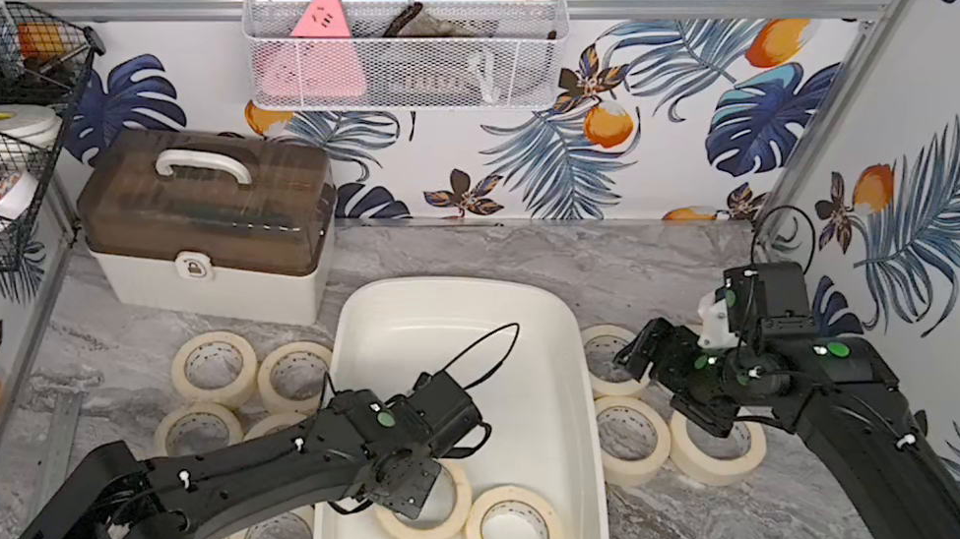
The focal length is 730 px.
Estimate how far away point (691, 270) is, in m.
1.173
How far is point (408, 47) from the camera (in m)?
0.952
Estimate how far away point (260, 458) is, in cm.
52.2
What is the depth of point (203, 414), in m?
0.967
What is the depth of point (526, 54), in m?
0.960
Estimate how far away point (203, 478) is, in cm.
49.8
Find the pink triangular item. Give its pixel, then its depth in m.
(321, 62), 0.886 m
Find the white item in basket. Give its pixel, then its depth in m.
(8, 148), 0.819 m
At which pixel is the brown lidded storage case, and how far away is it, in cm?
(185, 223), 99.6 cm
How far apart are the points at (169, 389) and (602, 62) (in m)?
0.760
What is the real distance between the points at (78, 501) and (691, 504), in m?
0.754
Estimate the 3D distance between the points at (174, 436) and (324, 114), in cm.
51.9
